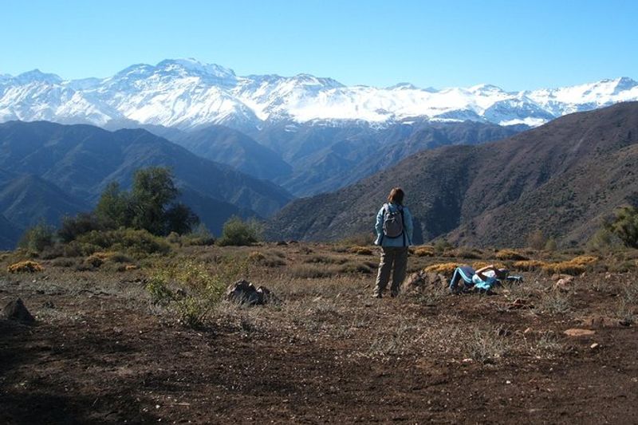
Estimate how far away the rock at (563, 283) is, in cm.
1134.8
